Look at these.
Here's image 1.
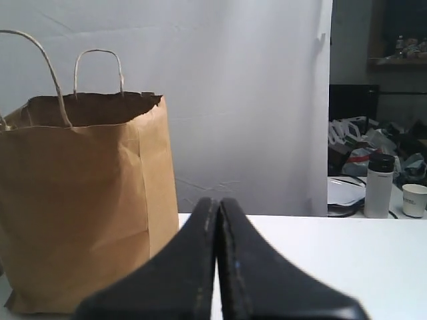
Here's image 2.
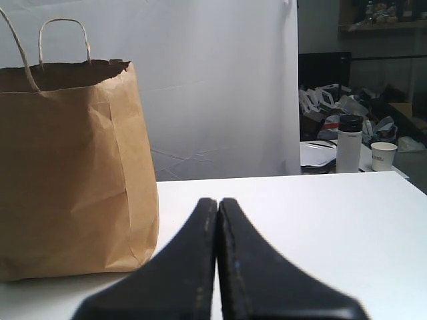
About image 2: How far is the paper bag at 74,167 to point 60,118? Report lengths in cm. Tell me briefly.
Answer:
Estimated: 5.9 cm.
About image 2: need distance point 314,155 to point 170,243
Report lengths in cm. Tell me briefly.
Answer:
About 118.9 cm apart.
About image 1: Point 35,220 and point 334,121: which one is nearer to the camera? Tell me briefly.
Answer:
The closer one is point 35,220.
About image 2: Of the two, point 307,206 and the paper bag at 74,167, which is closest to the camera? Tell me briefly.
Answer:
Closer: the paper bag at 74,167
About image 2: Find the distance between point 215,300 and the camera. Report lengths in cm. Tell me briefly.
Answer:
The depth is 39.8 cm.
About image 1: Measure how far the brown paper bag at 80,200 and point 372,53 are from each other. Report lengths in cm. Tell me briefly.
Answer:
Looks like 396.2 cm.
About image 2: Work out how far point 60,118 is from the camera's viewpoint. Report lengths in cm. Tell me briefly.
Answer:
It's 34.0 cm away.
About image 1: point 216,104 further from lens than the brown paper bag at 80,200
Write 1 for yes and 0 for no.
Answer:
1
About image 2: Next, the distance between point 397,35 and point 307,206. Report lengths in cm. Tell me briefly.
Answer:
Estimated: 382.5 cm.
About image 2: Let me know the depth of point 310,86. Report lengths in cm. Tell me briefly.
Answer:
Looks like 383.9 cm.
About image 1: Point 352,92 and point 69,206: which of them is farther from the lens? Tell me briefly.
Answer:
Point 352,92 is farther.
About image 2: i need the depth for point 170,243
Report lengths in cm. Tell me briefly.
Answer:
8.4 cm, roughly.
